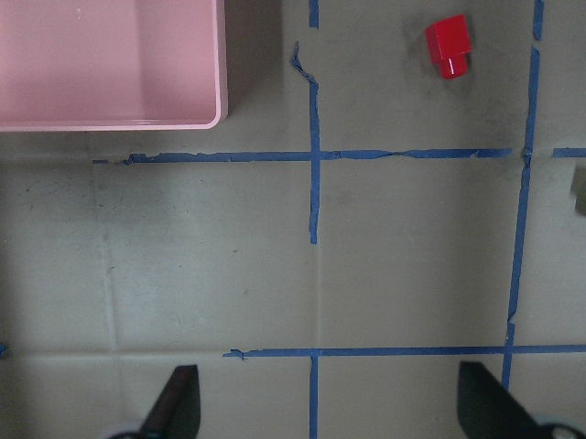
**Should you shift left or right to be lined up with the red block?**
Right

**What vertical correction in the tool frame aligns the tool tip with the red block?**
Up by 21.2 cm

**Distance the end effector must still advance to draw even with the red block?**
28.2 cm

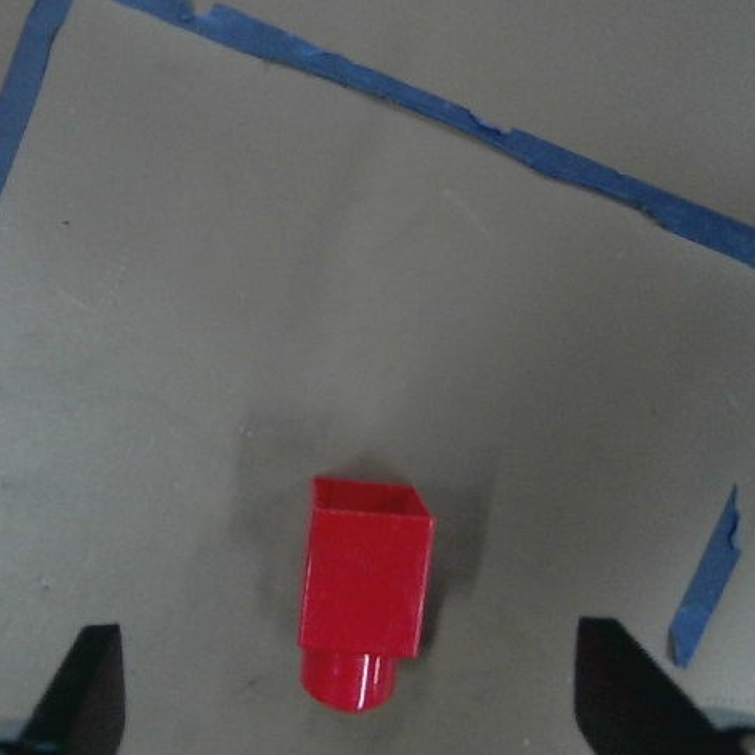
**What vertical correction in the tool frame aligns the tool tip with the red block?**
Up by 1.4 cm

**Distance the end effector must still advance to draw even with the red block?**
2.8 cm

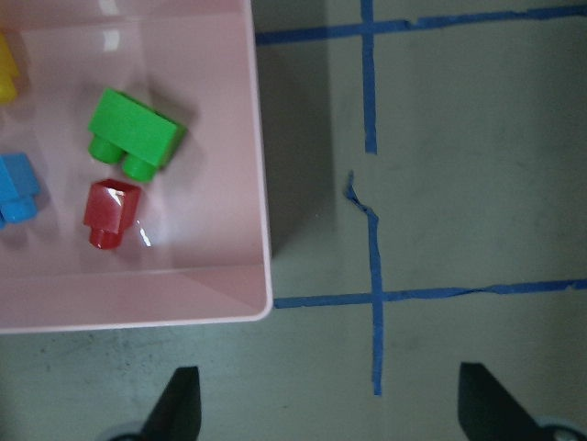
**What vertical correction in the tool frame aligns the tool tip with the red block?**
Up by 5.8 cm

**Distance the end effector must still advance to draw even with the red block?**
19.9 cm

